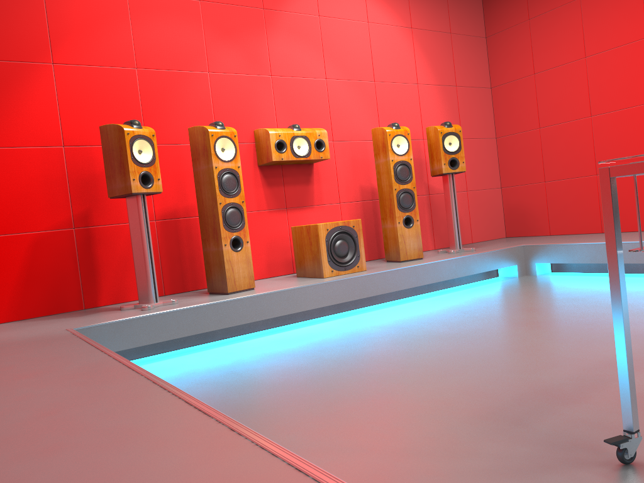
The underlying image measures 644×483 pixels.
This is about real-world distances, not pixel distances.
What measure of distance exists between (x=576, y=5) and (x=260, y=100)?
286 cm

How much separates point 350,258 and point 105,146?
168cm

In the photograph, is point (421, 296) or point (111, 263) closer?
point (111, 263)

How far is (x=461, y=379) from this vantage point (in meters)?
2.02

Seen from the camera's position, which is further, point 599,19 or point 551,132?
point 551,132

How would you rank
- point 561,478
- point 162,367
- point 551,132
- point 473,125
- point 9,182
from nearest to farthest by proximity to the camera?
point 561,478 < point 162,367 < point 9,182 < point 551,132 < point 473,125

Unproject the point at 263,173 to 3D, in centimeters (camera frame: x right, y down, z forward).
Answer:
(-43, -50, 413)

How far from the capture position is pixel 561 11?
15.9ft

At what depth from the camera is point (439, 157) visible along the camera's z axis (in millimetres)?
4451

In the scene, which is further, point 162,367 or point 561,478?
point 162,367

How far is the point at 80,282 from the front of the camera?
341 cm

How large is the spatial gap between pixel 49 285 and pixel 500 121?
4.29 meters

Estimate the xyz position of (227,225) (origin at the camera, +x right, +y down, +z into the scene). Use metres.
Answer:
(-0.57, -0.10, 3.36)

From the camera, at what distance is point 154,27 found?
12.2 feet

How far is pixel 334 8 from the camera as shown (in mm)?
4530

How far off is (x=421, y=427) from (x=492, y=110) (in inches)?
180

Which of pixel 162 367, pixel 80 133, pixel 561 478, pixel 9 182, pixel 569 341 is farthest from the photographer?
pixel 80 133

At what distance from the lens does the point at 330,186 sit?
4.45 m

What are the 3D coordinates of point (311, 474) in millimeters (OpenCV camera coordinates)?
(-15, 348, 832)

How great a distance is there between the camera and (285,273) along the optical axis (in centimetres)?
420

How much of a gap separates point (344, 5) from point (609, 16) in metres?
2.15

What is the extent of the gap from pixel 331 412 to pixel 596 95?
407 cm

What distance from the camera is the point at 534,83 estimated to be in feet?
16.9
